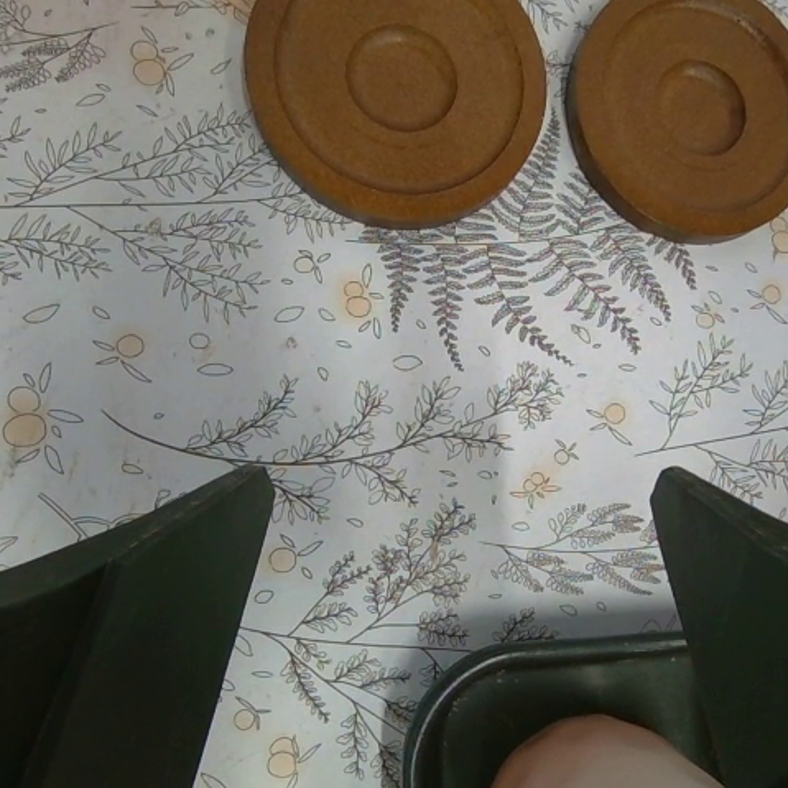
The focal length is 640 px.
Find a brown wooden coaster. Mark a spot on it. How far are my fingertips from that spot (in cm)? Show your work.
Where the fingertips would meet: at (459, 482), depth ≈ 14.9 cm
Brown wooden coaster: at (400, 106), depth ≈ 23.3 cm
Ahead = object depth - fingertip depth = 23.3 - 14.9 = 8.4 cm
Right of the fingertips ≈ -2.4 cm
Down from the fingertips ≈ -12.7 cm
Straight-line distance = sqrt(ahead^2 + right^2 + down^2) = sqrt(8.4^2 + (-2.4)^2 + (-12.7)^2) = 15.4 cm
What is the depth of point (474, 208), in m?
0.24
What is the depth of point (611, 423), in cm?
24.9
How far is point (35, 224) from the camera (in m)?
0.21
